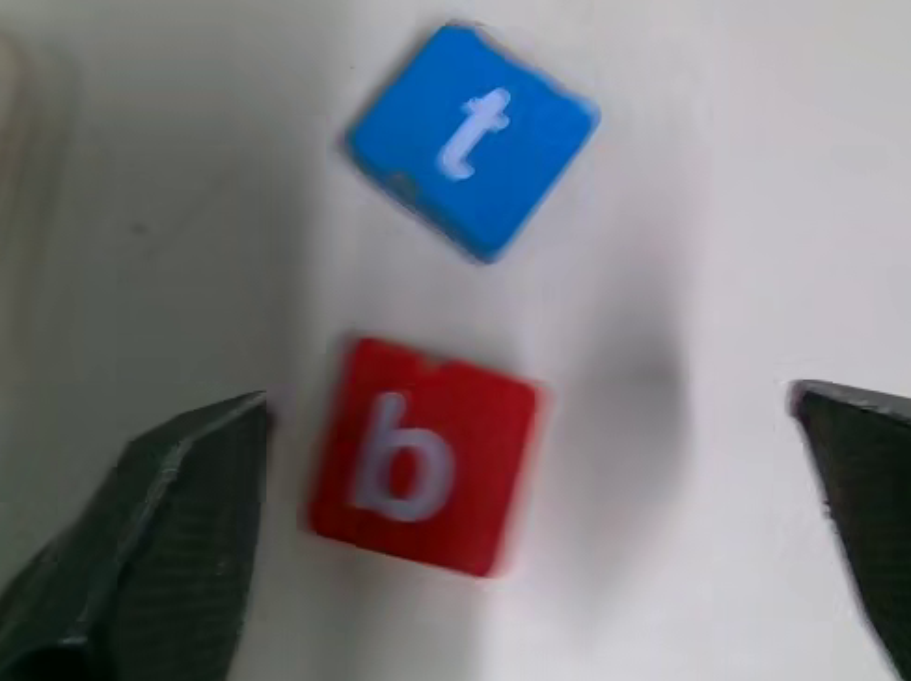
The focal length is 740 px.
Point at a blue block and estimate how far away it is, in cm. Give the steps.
Position in the image: (472, 134)
Endpoints: (399, 78), (547, 191)
Span in pixels = √((547 − 399)² + (191 − 78)²) = 186 px
Real span ≈ 3.2 cm
Depth = focal length × real span ÷ span in pixels = 740 × 3.2 ÷ 186 = 12.7 cm
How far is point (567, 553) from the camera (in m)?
0.124
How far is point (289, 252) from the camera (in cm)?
12.7
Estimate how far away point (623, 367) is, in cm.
13.1
